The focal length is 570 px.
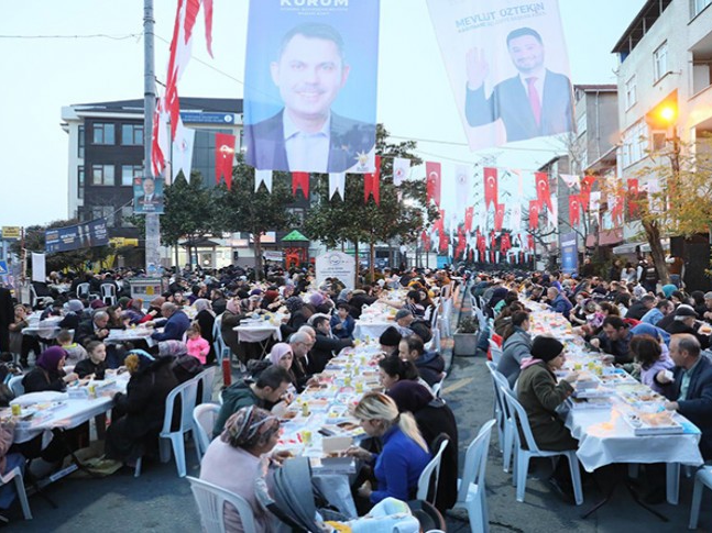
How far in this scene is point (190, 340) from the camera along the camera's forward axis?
7.98 meters

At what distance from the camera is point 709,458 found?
173 inches

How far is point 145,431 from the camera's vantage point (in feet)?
18.4

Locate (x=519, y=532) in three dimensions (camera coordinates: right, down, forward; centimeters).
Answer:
(122, 198, 420)

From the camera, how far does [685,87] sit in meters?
20.5

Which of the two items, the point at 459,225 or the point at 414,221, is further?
the point at 459,225

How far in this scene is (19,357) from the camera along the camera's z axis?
11.7 meters

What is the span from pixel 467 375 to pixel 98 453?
5.82 m

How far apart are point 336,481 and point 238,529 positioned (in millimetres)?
786

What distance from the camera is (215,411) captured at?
503 centimetres

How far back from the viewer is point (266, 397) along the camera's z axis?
15.3 ft

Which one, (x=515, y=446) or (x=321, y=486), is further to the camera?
(x=515, y=446)

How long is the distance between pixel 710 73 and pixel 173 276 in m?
24.0

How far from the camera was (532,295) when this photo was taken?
614 inches

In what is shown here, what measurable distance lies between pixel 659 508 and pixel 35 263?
16.7m

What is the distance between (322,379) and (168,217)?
1397 inches

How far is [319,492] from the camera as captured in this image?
3.63 meters

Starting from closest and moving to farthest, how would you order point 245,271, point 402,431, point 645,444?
point 402,431, point 645,444, point 245,271

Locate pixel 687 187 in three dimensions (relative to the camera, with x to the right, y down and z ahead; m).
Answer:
(8.31, -1.99, 13.98)

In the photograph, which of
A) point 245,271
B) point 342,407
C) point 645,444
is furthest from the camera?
point 245,271

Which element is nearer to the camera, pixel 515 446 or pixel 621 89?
pixel 515 446

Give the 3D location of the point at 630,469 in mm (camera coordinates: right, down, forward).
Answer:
(2390, 1776, 4877)

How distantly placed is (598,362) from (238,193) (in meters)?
30.2
